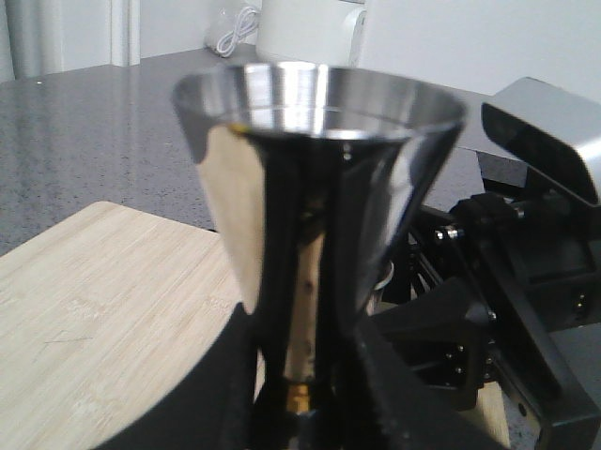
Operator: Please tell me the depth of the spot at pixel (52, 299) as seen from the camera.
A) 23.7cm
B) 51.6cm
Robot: A
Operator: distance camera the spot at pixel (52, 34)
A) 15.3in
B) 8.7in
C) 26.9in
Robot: C
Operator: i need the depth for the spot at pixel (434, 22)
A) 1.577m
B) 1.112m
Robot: B
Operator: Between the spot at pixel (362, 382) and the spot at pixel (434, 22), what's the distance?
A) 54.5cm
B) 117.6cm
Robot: B
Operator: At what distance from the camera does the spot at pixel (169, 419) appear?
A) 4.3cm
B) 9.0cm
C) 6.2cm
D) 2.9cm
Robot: C
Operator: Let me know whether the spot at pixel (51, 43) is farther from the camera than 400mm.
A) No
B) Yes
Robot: B
